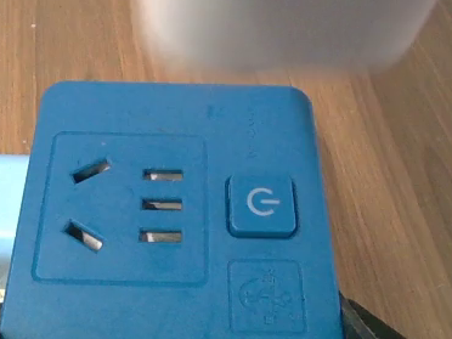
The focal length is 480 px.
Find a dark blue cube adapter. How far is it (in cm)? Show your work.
Location: (173, 260)
Opposite edges: (17, 234), (329, 237)
Size in the image = √((329 − 17)² + (237 − 234)²) = 312 px
Physical size ≈ 5.7 cm
Depth = focal length × physical size / size in the image = 480 × 5.7 / 312 = 8.8 cm
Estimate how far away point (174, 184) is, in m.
0.09
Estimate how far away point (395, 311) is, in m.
0.17
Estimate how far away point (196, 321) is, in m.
0.08
